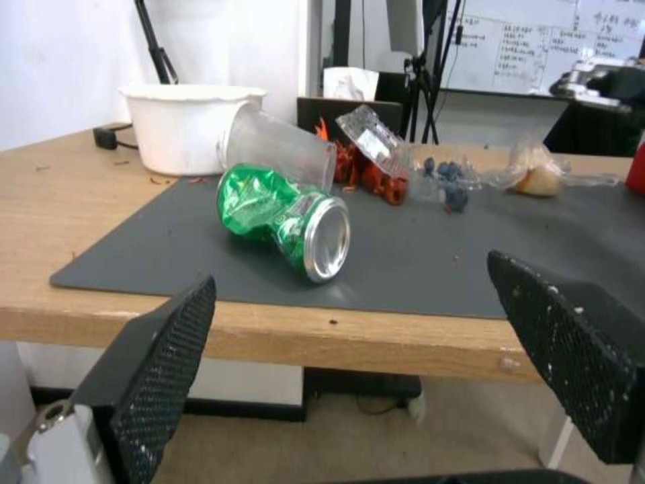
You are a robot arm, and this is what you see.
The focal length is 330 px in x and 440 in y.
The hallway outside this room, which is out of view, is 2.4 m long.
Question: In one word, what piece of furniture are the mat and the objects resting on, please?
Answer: Table

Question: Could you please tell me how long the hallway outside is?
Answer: The hallway outside is 2.4 m long.

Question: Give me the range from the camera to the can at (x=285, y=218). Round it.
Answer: 0.27 meters

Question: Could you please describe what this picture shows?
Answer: A crushed green can lies on a dark mat in front of a clear plastic cup, a white tub and some other litter, with two black gripper fingers in the foreground.

